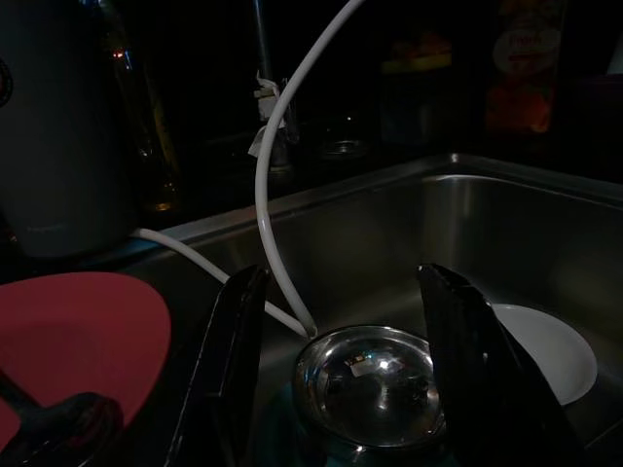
Estimate how far the surface at (x=600, y=343) lies from the surface at (x=139, y=309) in the physical scene.
Answer: 46 cm
What's the depth to the surface at (x=139, y=309)?
Answer: 23 cm
Find the distance between the surface at (x=600, y=343) and the camera.
Answer: 42 cm
distance from camera to the surface at (x=538, y=280)?
Answer: 47 cm
From this vantage point, how far off is the surface at (x=447, y=216)?
Answer: 54 cm
Is the surface at (x=268, y=126) less than 70 cm from the camera?
Answer: yes
Estimate the camera's range to the surface at (x=272, y=123).
Answer: 36 cm
